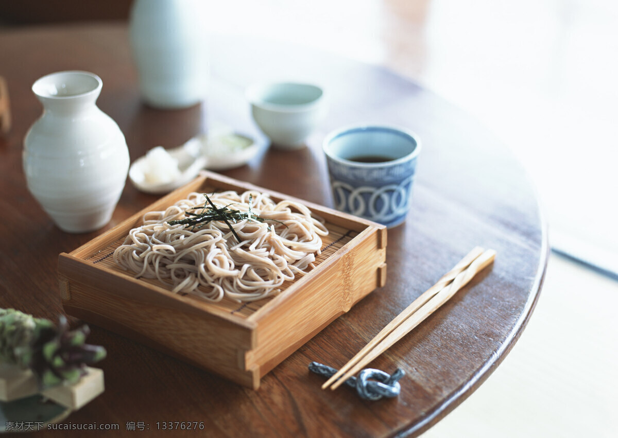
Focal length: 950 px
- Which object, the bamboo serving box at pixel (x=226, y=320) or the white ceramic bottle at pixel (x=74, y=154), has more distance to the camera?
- the white ceramic bottle
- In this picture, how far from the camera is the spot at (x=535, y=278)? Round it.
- 75 cm
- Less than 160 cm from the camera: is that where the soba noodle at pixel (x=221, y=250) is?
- yes
